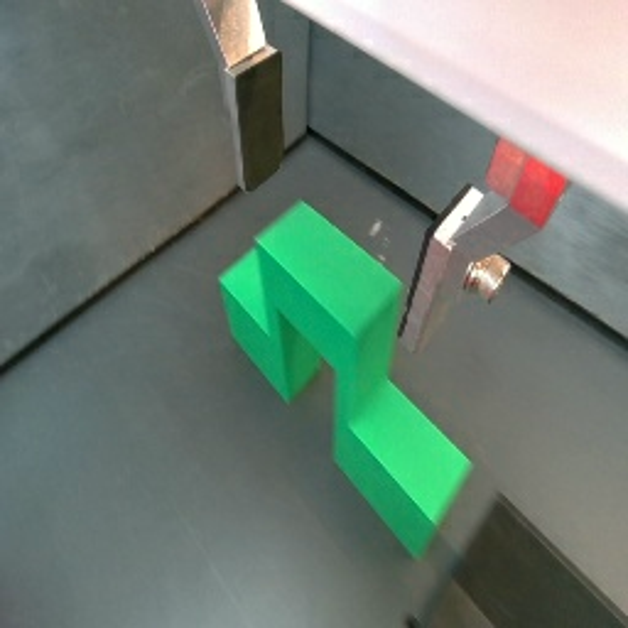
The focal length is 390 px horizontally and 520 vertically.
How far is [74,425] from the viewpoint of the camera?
0.25m

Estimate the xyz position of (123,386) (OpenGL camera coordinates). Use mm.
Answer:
(-124, -36, -260)

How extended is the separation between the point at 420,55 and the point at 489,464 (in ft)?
0.66

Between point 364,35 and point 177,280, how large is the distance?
0.843ft

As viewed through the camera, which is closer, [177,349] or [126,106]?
[177,349]

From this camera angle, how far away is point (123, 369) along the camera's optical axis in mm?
267

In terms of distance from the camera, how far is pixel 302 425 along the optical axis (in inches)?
9.50

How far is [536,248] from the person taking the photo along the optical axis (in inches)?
11.11

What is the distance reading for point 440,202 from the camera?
1.053 feet

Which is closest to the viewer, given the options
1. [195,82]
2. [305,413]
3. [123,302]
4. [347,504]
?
[347,504]

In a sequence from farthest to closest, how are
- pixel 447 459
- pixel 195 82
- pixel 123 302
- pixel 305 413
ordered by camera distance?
pixel 195 82 → pixel 123 302 → pixel 305 413 → pixel 447 459

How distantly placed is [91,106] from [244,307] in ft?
0.60

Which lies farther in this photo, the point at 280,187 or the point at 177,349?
the point at 280,187

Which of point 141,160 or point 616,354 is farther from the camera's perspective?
point 141,160

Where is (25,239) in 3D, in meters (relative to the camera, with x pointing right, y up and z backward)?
(-0.200, 0.041, -0.270)

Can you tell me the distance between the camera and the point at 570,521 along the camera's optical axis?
8.14 inches

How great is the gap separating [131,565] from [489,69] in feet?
0.75

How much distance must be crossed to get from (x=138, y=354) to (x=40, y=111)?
5.93 inches

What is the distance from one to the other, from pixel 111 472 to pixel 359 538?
150 mm

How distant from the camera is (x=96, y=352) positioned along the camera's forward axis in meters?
0.28

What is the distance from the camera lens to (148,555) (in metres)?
0.21

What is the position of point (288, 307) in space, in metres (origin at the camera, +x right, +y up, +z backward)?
(-0.009, 0.003, -0.183)

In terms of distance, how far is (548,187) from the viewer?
0.09 m
